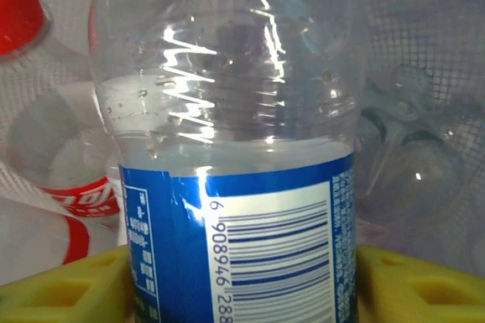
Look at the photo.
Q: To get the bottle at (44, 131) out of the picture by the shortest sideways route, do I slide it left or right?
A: left
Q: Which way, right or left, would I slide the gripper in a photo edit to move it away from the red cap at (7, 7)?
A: right
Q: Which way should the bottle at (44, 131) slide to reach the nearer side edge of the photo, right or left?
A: left
